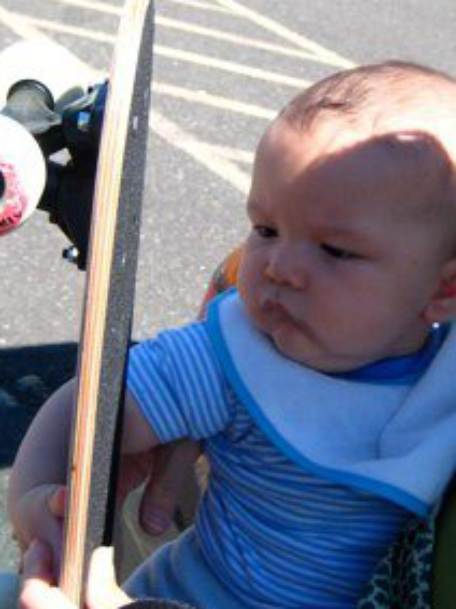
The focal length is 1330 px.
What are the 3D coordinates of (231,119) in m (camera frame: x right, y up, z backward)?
(0.01, 0.70, -5.02)

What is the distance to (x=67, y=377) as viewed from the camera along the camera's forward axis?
313 centimetres

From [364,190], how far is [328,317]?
0.45 ft

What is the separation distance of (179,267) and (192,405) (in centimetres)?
236

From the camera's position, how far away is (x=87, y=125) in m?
1.41

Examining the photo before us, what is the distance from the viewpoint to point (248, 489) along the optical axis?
4.57 ft

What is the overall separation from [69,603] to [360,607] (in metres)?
0.29

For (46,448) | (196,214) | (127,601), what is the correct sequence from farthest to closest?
(196,214), (46,448), (127,601)

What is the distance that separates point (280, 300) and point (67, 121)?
301mm

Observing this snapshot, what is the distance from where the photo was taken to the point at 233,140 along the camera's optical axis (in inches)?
188

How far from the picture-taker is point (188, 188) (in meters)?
4.27

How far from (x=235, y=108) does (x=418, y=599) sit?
4.11 meters

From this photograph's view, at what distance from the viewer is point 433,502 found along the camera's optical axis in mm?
1271

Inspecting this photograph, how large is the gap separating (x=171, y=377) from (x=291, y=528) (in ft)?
0.65

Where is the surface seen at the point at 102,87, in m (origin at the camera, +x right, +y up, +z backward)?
(-0.13, 0.23, -1.38)

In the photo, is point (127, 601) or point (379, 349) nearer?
point (127, 601)

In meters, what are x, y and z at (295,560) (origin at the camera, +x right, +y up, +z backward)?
(0.07, -0.26, -1.37)

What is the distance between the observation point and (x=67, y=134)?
1.43m

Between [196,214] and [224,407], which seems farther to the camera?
[196,214]

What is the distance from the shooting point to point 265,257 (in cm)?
139

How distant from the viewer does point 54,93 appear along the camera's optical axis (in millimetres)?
1547

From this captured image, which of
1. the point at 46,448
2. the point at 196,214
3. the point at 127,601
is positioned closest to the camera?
the point at 127,601
